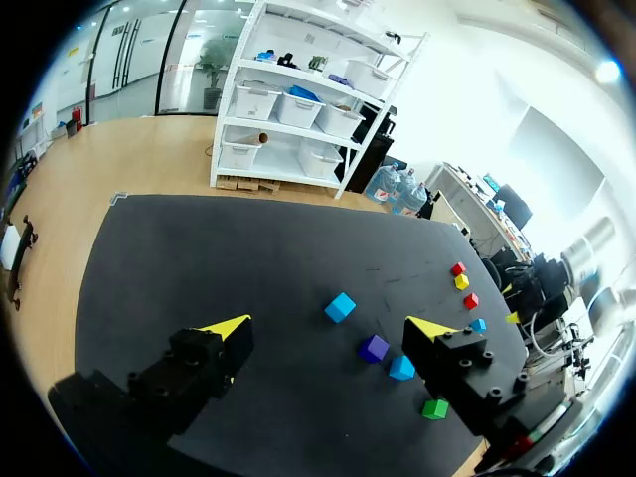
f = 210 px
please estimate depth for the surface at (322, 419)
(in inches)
7.7 in
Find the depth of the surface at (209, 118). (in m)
2.096 m
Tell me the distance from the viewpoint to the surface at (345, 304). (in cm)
29.8 cm
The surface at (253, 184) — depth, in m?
1.507 m
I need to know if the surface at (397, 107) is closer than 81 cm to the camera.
No
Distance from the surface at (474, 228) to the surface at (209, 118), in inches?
160.8 in
